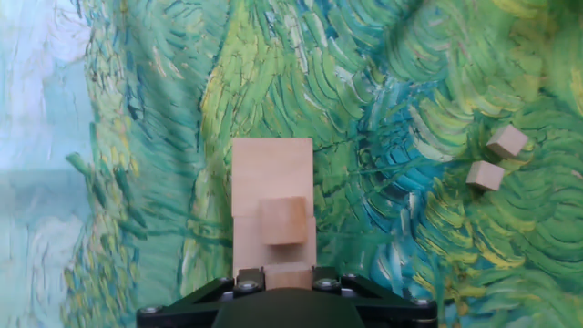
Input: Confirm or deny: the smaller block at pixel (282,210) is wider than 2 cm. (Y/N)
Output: Y
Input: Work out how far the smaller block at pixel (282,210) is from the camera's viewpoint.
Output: 27.5 cm or so.
